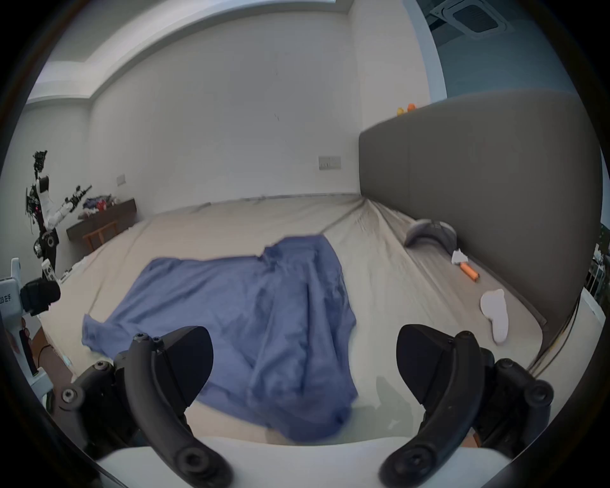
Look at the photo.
[request] The spot at (x=317, y=163) — depth? Reply in plain English.
[reply] That's 132.4cm.
[request] depth of the spot at (x=347, y=285)
Reply in plain English.
[reply] It's 37.3cm away.
[request] distance the spot at (x=332, y=276) and the spot at (x=409, y=302)
Reply in plain English.
[reply] Around 17.2cm.
[request] How do the spot at (x=337, y=297) and the spot at (x=219, y=276) compare, which is closer to the camera? Reply in plain English.
[reply] The spot at (x=337, y=297) is closer to the camera.
[request] Does the spot at (x=409, y=302) or the spot at (x=151, y=244) sit farther from the camera? Reply in plain English.
[reply] The spot at (x=151, y=244) lies farther out.
[request] What is the distance between the spot at (x=347, y=285) and the spot at (x=219, y=276), measured point to point? Reply in plain English.
[reply] The distance is about 30.6cm.
[request] What's the distance from my viewpoint to the spot at (x=332, y=276)? Reply in plain English.
[reply] Somewhere near 38.3cm.
[request] How much is the distance from the spot at (x=337, y=297) to the spot at (x=151, y=244)? Reply in plain English.
[reply] About 88.0cm apart.
